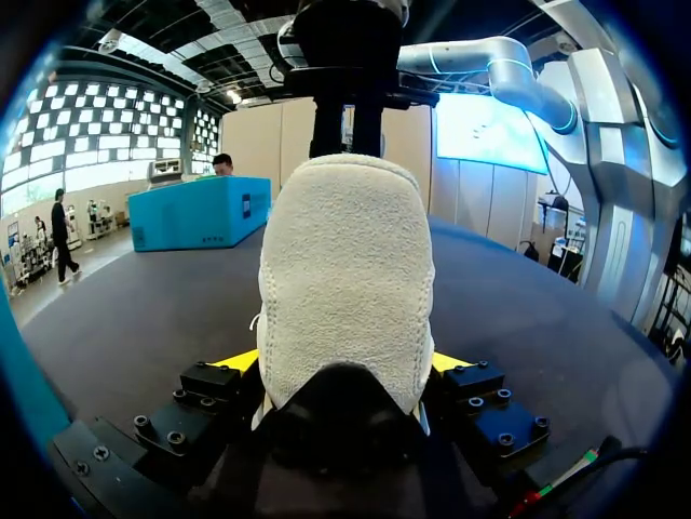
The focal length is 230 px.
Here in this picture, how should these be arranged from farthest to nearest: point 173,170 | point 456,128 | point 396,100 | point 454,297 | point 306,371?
point 173,170, point 456,128, point 454,297, point 396,100, point 306,371

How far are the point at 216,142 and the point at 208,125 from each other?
0.59m

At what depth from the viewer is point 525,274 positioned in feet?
1.02

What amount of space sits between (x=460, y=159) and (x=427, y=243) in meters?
2.07

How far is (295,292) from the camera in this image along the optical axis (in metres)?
0.08

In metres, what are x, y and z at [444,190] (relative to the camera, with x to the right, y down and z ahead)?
(1.018, -0.748, 2.072)

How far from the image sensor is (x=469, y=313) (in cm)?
20.8

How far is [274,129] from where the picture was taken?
2096 mm

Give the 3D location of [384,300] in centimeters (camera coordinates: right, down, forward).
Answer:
(1.4, 1.2, 7.8)

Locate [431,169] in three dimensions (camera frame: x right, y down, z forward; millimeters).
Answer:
(872, -951, 2017)

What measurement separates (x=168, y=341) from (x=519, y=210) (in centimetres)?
304.6

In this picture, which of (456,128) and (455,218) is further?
(455,218)

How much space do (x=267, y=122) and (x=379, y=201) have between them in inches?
104.94

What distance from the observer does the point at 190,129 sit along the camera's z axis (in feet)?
13.80

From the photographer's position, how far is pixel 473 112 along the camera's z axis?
4.644ft

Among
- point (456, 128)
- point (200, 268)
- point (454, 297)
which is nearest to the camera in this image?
point (454, 297)

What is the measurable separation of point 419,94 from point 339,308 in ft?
0.54

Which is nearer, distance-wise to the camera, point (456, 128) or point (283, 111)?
point (456, 128)

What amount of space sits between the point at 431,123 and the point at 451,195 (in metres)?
0.77

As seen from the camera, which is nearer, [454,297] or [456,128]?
[454,297]

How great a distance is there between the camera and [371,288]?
78mm

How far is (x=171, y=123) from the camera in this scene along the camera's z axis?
382.2 centimetres

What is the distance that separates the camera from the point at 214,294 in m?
0.23
